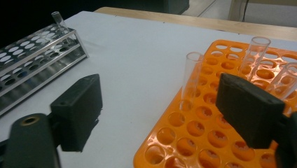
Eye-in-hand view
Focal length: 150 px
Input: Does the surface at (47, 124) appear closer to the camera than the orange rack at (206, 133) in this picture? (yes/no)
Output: yes
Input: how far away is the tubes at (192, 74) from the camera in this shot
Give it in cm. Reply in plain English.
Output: It's roughly 14.6 centimetres from the lens.
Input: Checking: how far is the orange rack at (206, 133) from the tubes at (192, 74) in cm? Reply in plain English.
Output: I'd say 6.2 centimetres.
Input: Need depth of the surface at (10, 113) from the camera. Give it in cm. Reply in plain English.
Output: It's roughly 28.3 centimetres from the lens.
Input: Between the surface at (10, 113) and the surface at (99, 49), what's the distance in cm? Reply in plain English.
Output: 22.6 centimetres
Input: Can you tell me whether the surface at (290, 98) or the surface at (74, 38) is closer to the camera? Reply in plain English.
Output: It's the surface at (290, 98).
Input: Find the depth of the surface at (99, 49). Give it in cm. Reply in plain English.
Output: Roughly 39.4 centimetres from the viewpoint.
